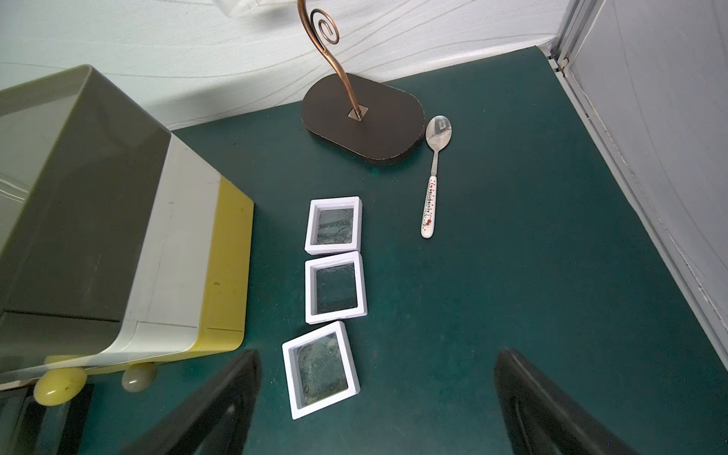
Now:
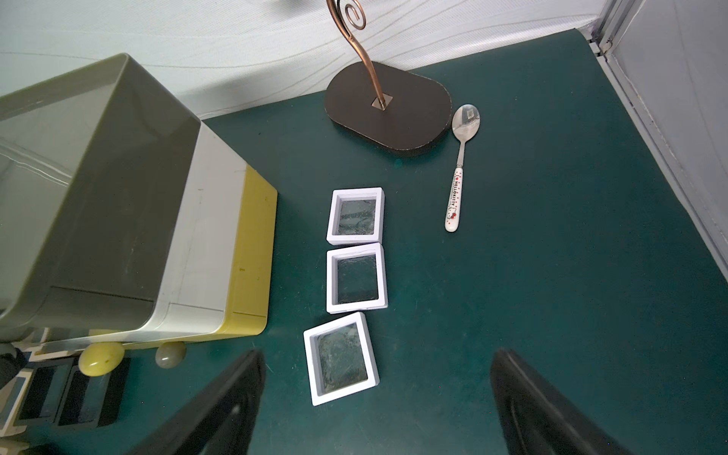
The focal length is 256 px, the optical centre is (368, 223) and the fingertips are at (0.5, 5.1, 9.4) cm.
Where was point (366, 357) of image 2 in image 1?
[346, 366]
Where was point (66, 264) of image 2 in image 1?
[19, 285]
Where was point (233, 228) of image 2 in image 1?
[206, 241]
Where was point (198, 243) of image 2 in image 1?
[168, 258]
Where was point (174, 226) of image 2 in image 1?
[142, 242]
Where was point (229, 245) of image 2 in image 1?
[203, 259]
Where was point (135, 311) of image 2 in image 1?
[99, 332]
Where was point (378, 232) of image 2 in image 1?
[356, 241]
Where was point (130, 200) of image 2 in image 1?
[93, 215]
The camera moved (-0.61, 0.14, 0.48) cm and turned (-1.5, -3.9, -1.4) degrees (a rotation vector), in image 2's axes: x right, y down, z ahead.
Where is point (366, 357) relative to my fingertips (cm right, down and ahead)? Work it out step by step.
Match in image 1: (346, 366)
Lens distortion: small
Corrected for the turn = (346, 366) rotated by (1.5, 3.9, 1.4) degrees = (360, 356)
Shift in x = 360 - 366 = -6 px, too small to triangulate
Depth ≈ 27.6 cm
Right of the camera ≈ -0.2 cm
Down from the camera ≈ 13.5 cm
Offset = (right, down, depth) - fingertips = (-0.2, 13.5, 27.6) - (0.5, 5.1, 9.4) = (-0.7, 8.4, 18.2) cm
Between the fingers? no
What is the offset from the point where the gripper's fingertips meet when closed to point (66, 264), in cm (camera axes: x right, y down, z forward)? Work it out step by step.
Match in image 1: (19, 285)
Lens distortion: small
Corrected for the turn = (19, 285) rotated by (1.5, 3.9, 1.4) degrees = (65, 266)
Shift in y = 266 - 264 = 2 px, too small to triangulate
Depth ≈ 14.9 cm
Right of the camera ≈ -17.7 cm
Down from the camera ≈ 2.2 cm
Offset = (right, down, depth) - fingertips = (-17.7, 2.2, 14.9) - (0.5, 5.1, 9.4) = (-18.2, -2.9, 5.5) cm
Between the fingers? no
